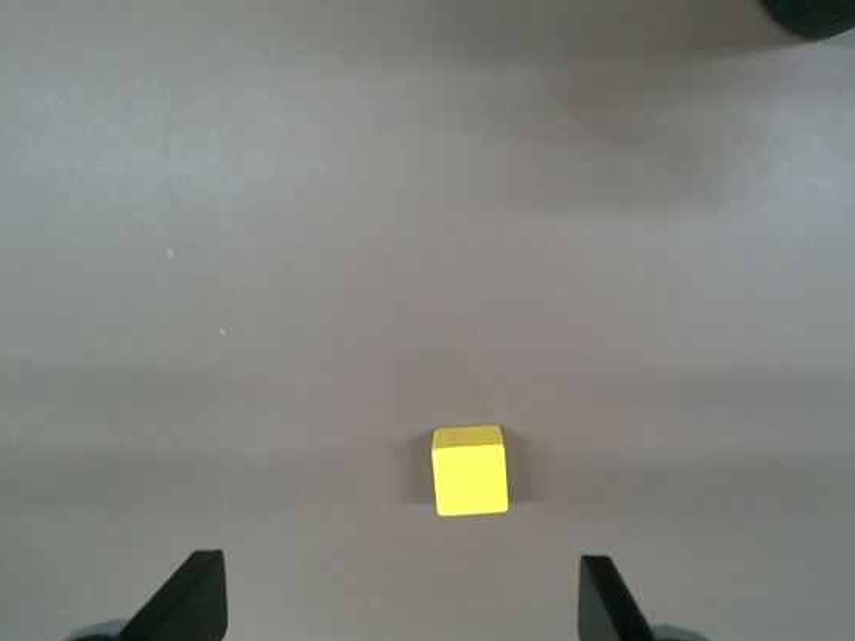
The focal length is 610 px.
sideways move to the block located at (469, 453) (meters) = right by 0.028
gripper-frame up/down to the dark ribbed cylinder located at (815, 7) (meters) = up by 0.242
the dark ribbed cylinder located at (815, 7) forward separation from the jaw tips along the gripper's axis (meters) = 0.221
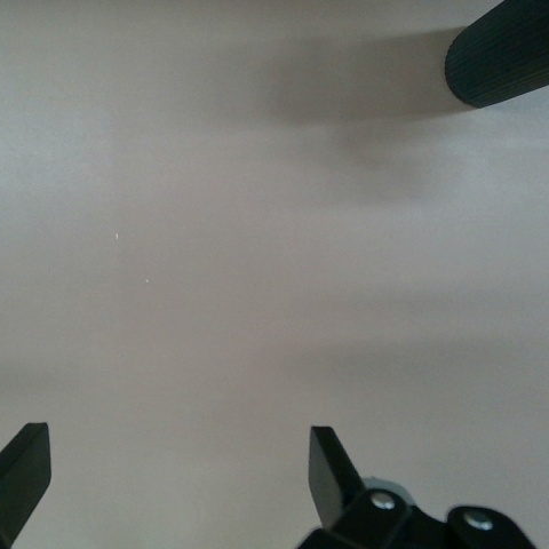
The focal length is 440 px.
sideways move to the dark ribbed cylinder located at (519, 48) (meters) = right by 0.280
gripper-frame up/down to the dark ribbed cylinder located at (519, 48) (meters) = up by 0.231
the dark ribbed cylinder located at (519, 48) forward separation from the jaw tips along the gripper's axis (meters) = 0.244
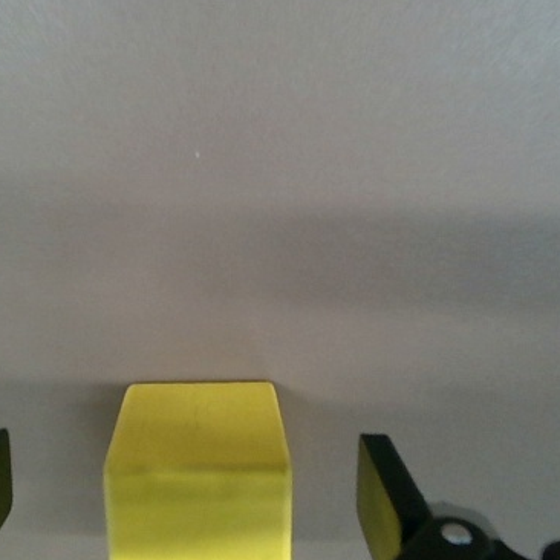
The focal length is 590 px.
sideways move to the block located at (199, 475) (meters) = right by 0.003
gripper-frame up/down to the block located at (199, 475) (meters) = down by 0.002
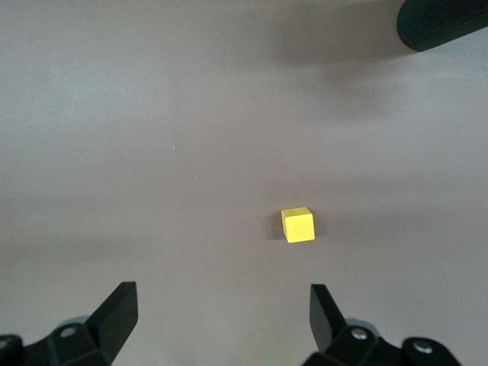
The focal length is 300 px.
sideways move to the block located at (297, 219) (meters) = right by 0.106
